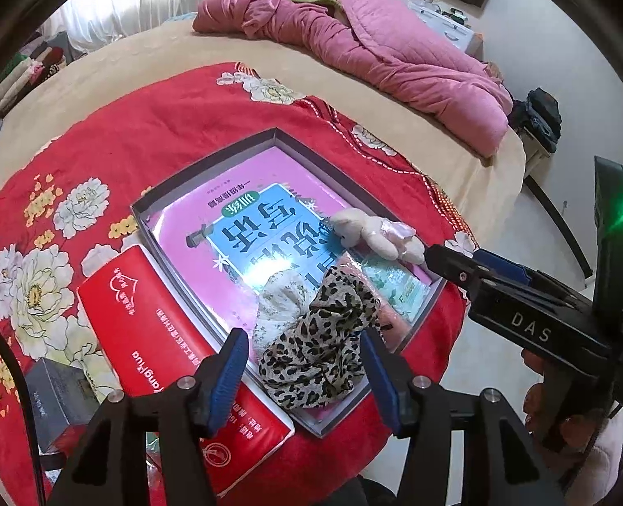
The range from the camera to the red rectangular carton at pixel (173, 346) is 131 millimetres.
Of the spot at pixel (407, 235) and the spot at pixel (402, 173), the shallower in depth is the spot at pixel (407, 235).
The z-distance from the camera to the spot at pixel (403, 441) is 616 millimetres.
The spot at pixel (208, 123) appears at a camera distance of 343 millimetres.
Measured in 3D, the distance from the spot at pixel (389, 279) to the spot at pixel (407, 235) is 45 millimetres.
